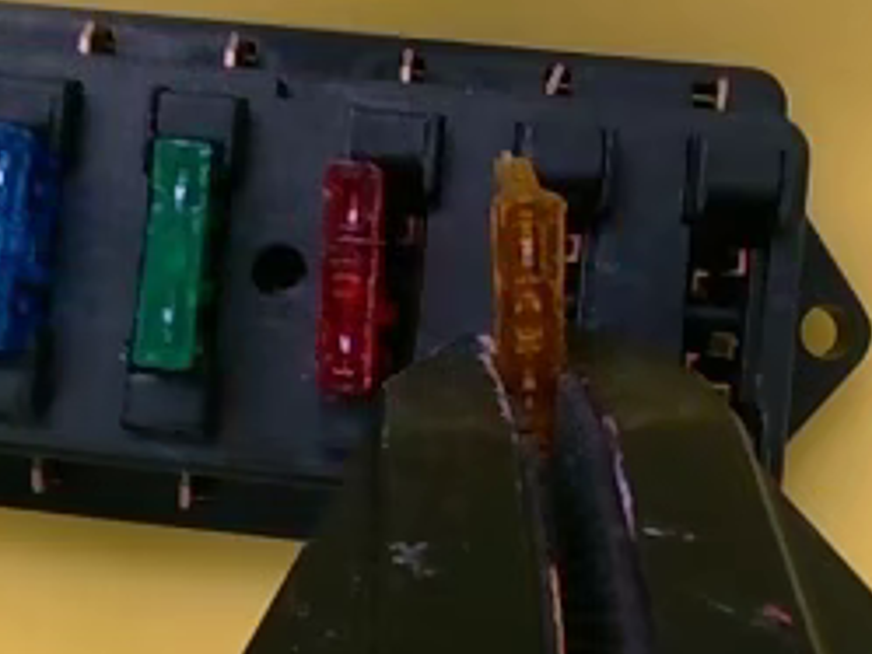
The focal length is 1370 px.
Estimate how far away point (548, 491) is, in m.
0.084
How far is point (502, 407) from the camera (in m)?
0.082
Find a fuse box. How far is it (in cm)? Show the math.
Position in the image: (106, 264)
Edge pixels: (294, 532), (338, 33)
Span in pixels = √((338 − 294)² + (532 − 33)²) = 501 px
Actual span ≈ 5.1 cm
Distance = focal length × actual span ÷ span in pixels = 1370 × 5.1 ÷ 501 = 13.9 cm
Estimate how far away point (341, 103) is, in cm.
13.2
